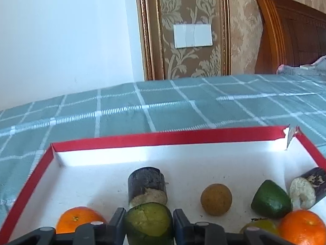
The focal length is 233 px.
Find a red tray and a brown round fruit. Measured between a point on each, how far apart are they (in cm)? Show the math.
Red tray: pixel (166, 138), depth: about 27.6 cm
Brown round fruit: pixel (216, 200), depth: about 19.5 cm
Difference in the image plane: about 7.1 cm
Depth difference = 27.6 - 19.5 = 8.1 cm
Total distance = sqrt(difference in the image plane^2 + depth difference^2) = sqrt(7.1^2 + 8.1^2) = 10.8 cm
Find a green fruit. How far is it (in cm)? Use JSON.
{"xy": [150, 234], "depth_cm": 13.2}
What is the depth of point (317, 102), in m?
0.429
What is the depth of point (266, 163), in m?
0.261
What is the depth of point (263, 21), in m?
0.912
